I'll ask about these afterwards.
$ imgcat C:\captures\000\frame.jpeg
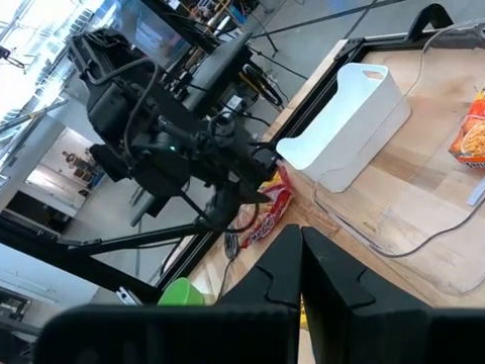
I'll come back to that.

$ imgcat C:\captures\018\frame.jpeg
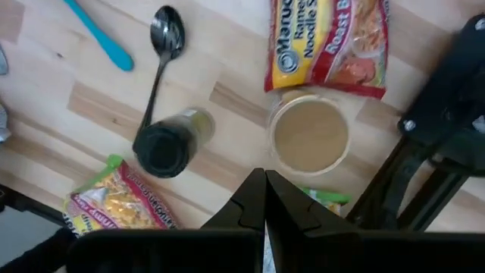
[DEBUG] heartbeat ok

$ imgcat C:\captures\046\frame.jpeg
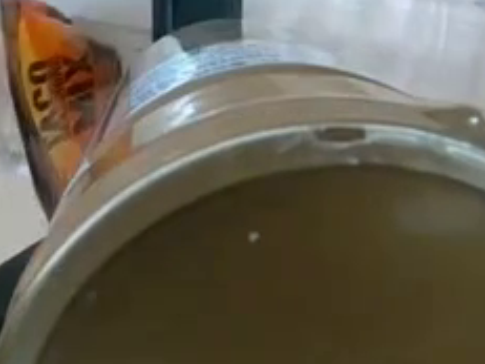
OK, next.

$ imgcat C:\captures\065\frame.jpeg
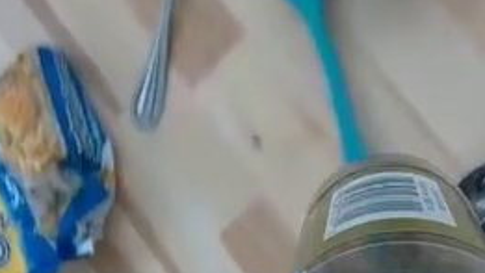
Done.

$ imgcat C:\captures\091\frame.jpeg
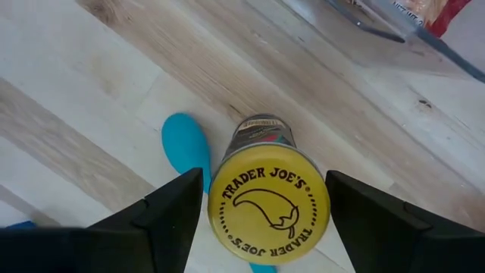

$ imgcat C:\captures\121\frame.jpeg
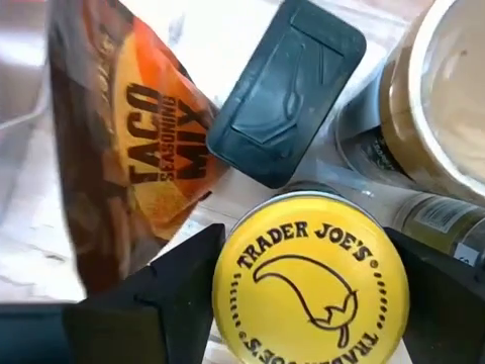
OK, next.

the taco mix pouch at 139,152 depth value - 11 centimeters.
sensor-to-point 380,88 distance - 9 centimeters.
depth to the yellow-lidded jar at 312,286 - 7 centimeters.
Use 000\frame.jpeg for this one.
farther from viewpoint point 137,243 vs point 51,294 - Point 51,294.
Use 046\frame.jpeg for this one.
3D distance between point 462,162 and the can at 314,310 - 2 centimeters.
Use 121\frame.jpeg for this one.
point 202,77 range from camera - 19 centimeters.
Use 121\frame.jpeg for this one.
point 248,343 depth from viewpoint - 8 centimeters.
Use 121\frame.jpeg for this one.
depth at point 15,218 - 21 centimeters.
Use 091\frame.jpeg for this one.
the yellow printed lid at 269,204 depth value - 8 centimeters.
